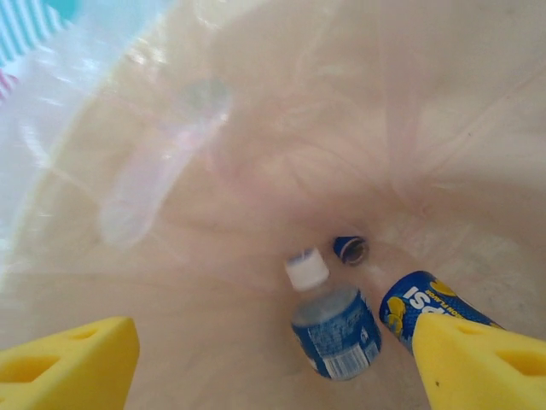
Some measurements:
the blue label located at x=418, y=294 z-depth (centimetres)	24.3
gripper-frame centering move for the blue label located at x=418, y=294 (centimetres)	right by 10.7; down by 9.2
